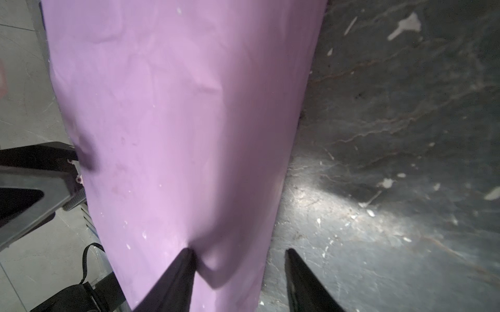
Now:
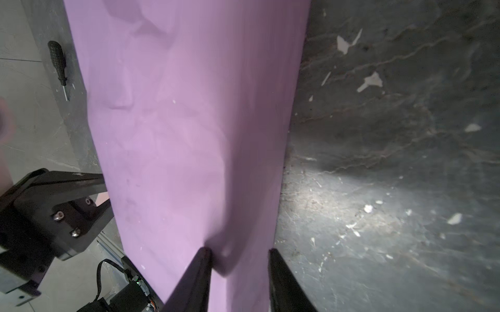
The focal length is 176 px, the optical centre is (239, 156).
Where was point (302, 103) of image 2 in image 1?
[319, 58]
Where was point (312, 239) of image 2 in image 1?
[318, 220]
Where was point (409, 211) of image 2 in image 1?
[438, 185]
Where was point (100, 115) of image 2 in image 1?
[83, 54]
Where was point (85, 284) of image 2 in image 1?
[72, 269]
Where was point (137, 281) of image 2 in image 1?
hidden
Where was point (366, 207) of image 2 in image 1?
[385, 181]
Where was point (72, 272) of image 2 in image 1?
[58, 255]
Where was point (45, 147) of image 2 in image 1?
[35, 123]
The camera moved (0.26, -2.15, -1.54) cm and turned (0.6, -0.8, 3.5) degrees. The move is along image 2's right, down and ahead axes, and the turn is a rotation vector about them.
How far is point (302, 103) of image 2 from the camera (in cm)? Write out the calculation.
Same point in image 1: (319, 58)
Lens distortion: small, but non-square pixels can throw off triangulation
Depth ≈ 11.7 cm
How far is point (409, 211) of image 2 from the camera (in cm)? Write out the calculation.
Same point in image 1: (438, 185)
Lens distortion: small
Corrected for the turn = (438, 185) rotated by (-0.6, 0.8, -3.5) degrees = (445, 175)
Parallax in x = 445 - 409 = 36 px
Pixels from centre = 445 - 239 = 206 px
Depth = (focal length × move right - pixels from centre × move ahead) / parallax = (176 × 0.26 - 206 × (-1.54)) / 36 = (45.76 - (-317.24)) / 36 = 363 / 36 = 10.1 cm
